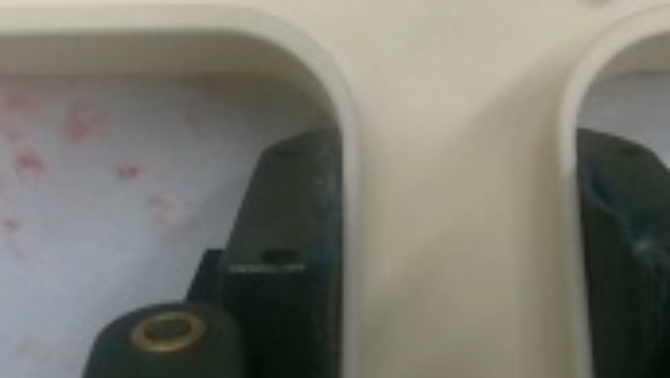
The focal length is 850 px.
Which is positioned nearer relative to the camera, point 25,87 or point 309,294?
point 309,294

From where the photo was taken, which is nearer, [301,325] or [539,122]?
[301,325]

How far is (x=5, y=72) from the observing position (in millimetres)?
106

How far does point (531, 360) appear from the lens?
0.300 ft

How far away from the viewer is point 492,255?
0.095 meters

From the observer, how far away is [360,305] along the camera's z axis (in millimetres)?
95

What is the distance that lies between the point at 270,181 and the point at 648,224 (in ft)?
0.113

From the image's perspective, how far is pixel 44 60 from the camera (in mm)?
98

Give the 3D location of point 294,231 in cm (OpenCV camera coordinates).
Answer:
(-0.3, 0.4, 7.0)

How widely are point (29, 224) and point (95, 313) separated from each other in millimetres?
15

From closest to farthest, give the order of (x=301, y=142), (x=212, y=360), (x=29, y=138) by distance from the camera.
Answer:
(x=212, y=360) < (x=301, y=142) < (x=29, y=138)

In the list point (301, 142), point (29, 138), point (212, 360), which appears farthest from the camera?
point (29, 138)

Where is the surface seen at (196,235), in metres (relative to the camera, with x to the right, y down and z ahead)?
(-0.017, 0.006, 0.109)

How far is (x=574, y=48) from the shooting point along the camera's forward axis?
0.336ft

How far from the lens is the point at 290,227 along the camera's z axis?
0.071 metres

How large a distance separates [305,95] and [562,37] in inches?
1.27

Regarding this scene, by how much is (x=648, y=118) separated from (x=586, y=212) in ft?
0.113

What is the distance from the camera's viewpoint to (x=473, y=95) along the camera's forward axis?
4.00 inches

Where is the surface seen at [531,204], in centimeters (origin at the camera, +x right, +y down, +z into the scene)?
(2.3, 0.2, 9.6)

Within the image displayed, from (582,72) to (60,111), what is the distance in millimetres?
68

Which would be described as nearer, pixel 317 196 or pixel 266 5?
pixel 317 196

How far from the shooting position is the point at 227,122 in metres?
0.112

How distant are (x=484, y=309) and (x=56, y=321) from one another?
0.054m
